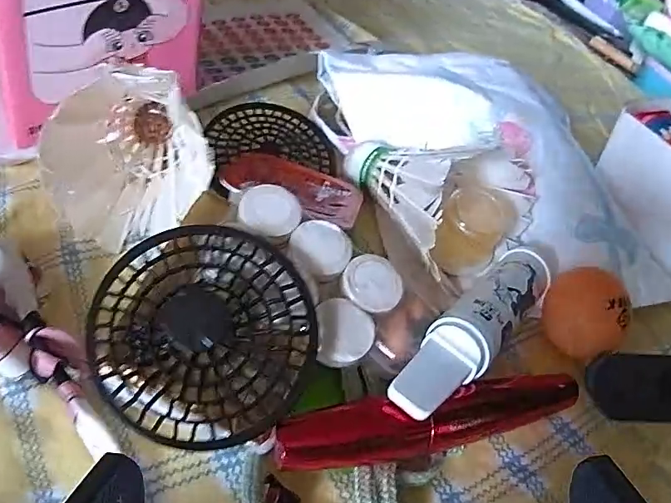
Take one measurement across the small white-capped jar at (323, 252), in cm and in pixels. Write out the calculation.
Actual size ≈ 2.0 cm
Edge pixels: (298, 226), (342, 271)
Size in the image = sqrt((342 - 298)^2 + (271 - 226)^2) = 63 px
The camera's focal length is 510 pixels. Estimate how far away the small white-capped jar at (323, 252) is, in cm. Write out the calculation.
Distance from the camera = focal length * actual size / size in the image = 510 * 2.0 / 63 = 16.2 cm
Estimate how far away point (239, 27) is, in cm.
32.5
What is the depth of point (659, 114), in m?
0.256
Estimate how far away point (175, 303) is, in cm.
12.7
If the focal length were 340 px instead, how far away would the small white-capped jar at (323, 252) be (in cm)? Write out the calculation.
Distance from the camera = focal length * actual size / size in the image = 340 * 2.0 / 63 = 10.8 cm
